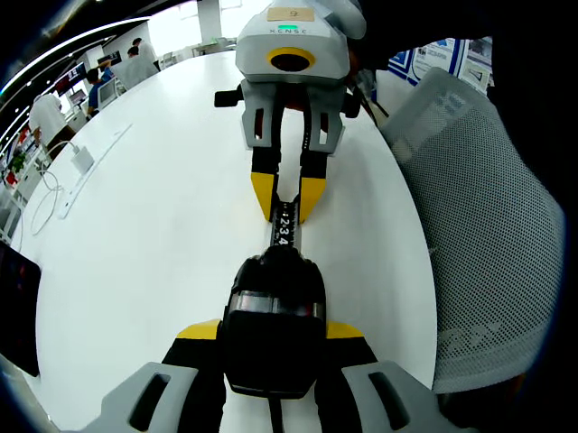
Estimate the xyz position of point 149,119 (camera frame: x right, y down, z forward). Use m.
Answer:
(-0.325, -0.276, 0.344)

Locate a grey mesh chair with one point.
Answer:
(479, 234)

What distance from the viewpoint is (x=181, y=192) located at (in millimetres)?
211

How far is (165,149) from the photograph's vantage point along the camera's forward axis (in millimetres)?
262

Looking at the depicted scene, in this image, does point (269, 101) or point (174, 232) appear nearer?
point (269, 101)

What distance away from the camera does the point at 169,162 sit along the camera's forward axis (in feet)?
0.795

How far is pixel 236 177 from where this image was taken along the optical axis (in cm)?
22.1

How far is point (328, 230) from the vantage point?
18.5 centimetres

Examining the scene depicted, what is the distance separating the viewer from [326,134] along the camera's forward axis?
147mm

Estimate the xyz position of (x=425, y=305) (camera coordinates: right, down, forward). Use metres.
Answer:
(0.152, 0.079, 0.143)

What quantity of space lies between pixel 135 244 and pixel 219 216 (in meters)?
0.106

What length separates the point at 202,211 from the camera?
0.196 m

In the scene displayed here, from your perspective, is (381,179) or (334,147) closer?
(334,147)

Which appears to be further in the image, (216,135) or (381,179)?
(216,135)

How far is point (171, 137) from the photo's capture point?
28.0 cm

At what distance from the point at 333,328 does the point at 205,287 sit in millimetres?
114

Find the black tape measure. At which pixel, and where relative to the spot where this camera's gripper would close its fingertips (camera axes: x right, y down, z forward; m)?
(274,316), offset (-0.005, -0.020, -0.036)

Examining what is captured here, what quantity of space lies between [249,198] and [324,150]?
0.096 metres

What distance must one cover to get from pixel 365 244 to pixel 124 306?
25.7 cm
